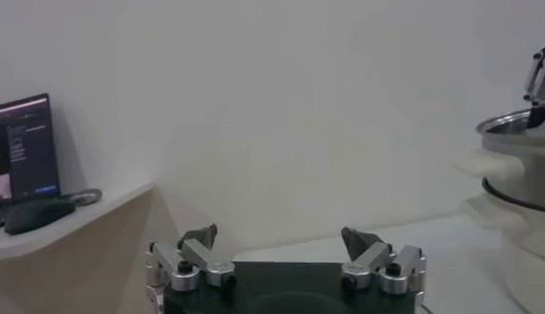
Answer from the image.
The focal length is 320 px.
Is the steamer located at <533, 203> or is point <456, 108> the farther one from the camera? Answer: Point <456, 108>.
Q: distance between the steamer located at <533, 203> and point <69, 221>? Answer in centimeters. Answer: 61.6 centimeters.
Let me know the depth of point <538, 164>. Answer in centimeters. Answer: 29.8 centimeters.
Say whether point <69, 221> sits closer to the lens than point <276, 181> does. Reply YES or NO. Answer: YES.
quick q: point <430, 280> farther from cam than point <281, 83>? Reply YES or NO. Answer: NO.
